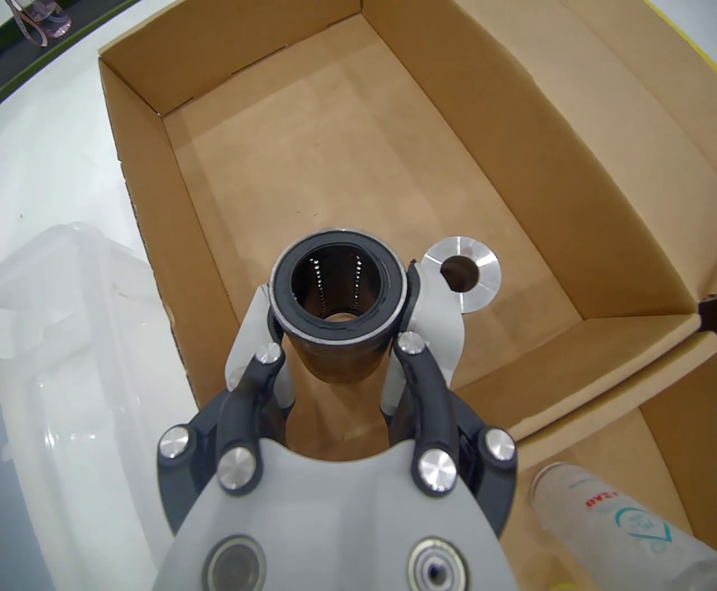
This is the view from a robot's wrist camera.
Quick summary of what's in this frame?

A two-finger gripper is holding a hollow cylindrical part with a dark inner liner over an open cardboard box that has a silver ring in it, with a clear plastic bin to the left and a bottle or can at lower right.

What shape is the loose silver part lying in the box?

It's a round, flat ring with a hole through the middle.

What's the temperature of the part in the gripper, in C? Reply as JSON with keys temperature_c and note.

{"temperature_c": null, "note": "can't tell temperature from a photo"}

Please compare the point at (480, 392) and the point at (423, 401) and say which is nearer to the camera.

the point at (423, 401)

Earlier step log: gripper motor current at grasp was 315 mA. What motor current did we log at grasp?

The logged motor current at grasp was 315 mA.

